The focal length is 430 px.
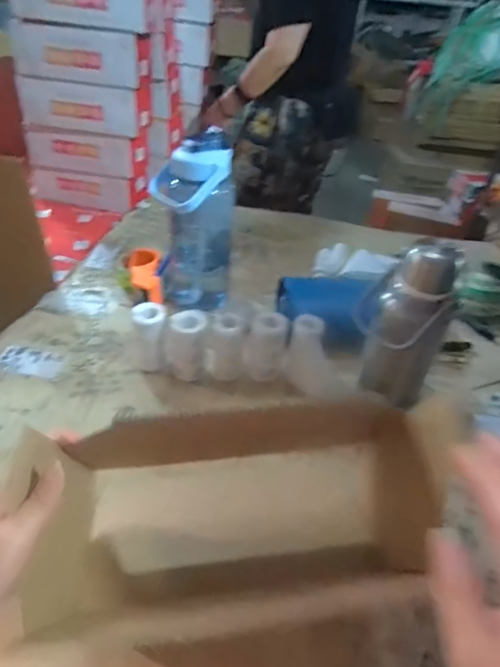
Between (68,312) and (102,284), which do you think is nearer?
(68,312)

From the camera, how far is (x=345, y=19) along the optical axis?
1294 millimetres

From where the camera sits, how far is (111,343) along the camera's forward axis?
0.708 meters

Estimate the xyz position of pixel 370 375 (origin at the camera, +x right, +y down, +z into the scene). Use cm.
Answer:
(17.9, 6.2, 63.9)

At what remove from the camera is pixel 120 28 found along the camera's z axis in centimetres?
102.2

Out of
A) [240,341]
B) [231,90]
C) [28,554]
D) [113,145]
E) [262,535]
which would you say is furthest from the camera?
[231,90]

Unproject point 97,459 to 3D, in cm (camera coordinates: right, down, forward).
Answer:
(-15.8, 13.0, 44.4)

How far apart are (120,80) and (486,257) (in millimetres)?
1053

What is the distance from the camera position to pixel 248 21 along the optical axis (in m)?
1.834

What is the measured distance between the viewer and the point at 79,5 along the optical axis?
3.307 ft

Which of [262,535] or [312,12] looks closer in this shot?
[262,535]

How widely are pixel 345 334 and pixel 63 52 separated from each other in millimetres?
987

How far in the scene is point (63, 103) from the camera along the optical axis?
1.139 metres

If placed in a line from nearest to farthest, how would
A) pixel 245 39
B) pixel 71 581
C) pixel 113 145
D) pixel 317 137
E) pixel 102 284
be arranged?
pixel 71 581 < pixel 102 284 < pixel 113 145 < pixel 317 137 < pixel 245 39

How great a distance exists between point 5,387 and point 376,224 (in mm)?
1781

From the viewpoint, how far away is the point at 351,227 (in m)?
1.165

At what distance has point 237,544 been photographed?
0.516 m

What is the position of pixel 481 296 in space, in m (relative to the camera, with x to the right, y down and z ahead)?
(0.448, -0.072, 0.830)

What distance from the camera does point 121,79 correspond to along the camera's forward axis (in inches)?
42.38

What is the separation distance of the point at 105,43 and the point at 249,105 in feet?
1.635

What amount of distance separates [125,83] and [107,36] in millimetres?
101

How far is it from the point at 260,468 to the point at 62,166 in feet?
3.600

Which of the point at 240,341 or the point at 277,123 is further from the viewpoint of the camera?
the point at 277,123
